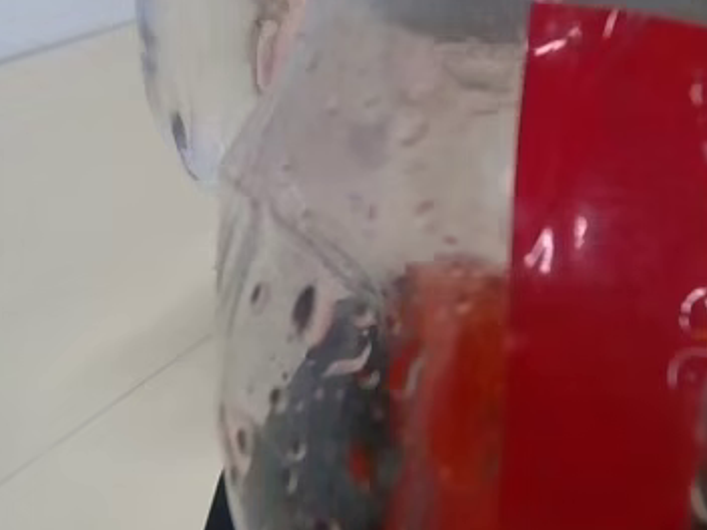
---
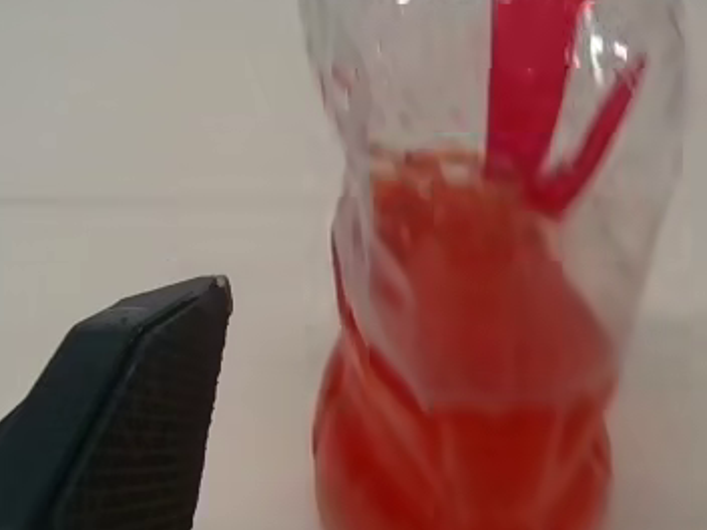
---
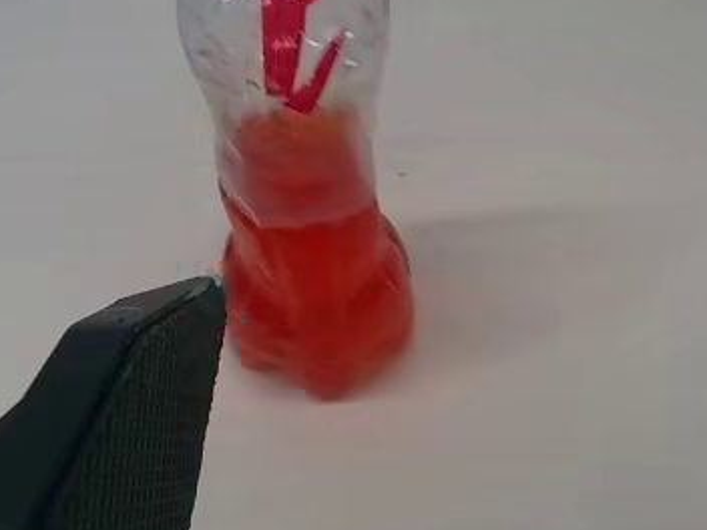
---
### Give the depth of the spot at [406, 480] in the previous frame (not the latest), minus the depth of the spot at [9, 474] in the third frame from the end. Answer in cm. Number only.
-15.7

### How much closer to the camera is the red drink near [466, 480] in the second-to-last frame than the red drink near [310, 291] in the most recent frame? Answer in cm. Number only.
8.3

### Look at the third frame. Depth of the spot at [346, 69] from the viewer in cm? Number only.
17.6

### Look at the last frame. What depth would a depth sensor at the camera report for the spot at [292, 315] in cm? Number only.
21.5

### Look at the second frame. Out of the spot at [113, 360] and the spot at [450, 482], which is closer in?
spot at [113, 360]

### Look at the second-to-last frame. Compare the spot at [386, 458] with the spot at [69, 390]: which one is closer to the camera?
spot at [69, 390]

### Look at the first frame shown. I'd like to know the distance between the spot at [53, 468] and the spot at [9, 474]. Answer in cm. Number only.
1.6

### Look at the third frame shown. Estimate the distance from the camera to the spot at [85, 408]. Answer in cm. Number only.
6.9

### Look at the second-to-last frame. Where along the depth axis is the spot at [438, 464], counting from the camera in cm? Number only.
12.7

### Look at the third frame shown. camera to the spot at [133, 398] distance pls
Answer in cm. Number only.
7.5

